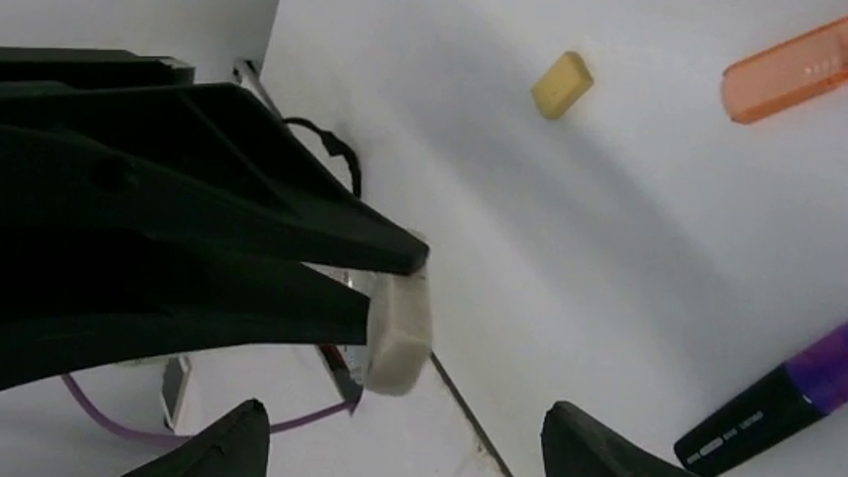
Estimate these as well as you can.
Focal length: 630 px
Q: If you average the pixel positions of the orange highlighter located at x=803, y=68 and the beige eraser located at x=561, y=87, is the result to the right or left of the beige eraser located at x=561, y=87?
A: right
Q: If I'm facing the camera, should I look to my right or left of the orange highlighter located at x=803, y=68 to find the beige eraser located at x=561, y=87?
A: right
